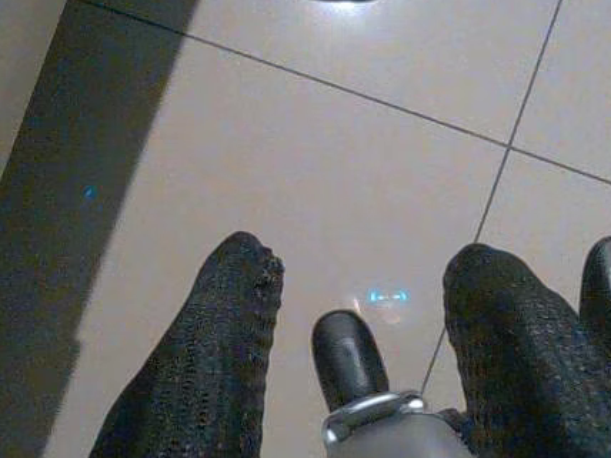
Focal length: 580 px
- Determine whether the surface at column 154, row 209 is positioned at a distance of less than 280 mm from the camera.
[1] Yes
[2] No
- [2] No
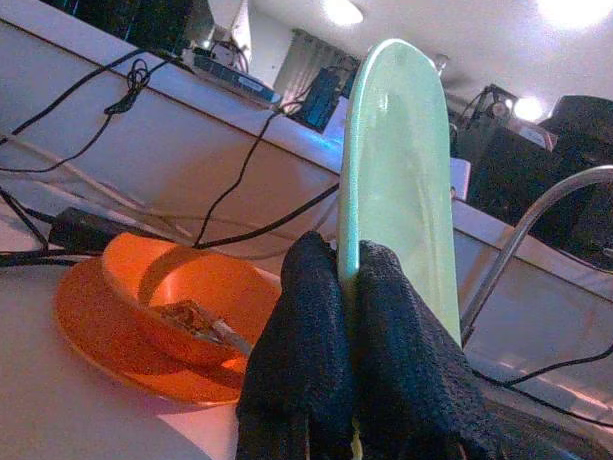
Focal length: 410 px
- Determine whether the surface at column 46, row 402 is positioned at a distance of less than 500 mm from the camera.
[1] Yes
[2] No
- [1] Yes
